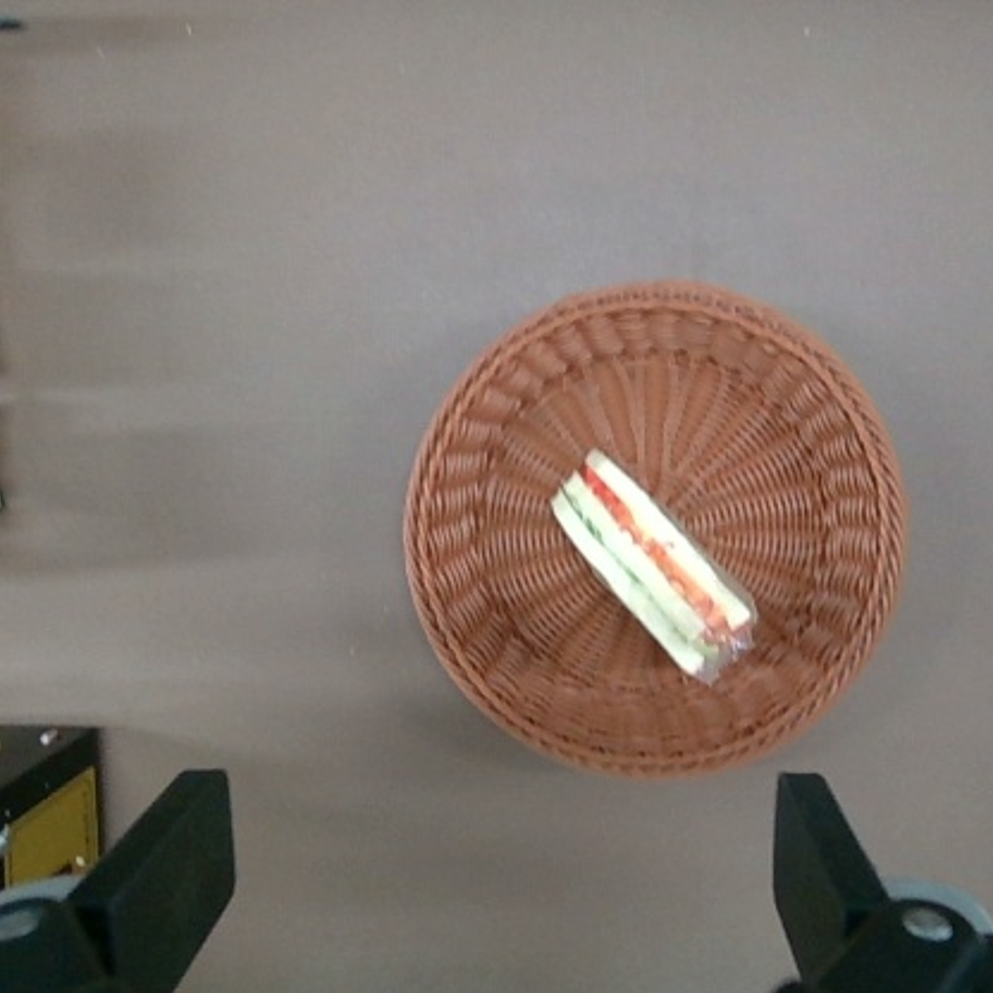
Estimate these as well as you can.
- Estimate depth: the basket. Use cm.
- 56.4 centimetres.
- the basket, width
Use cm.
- 29.3 centimetres.
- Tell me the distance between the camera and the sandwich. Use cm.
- 50.8 centimetres.
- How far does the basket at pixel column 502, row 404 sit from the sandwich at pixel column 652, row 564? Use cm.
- 13.9 centimetres.
